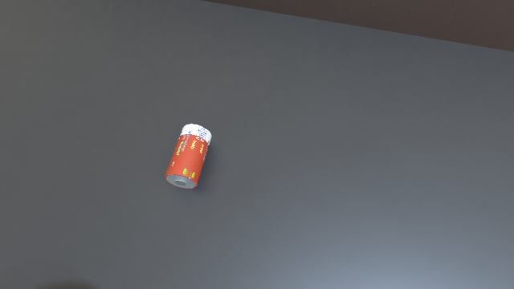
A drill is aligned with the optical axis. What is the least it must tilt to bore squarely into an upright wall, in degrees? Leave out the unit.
56

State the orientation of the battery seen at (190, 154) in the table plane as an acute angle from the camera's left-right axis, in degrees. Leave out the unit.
81

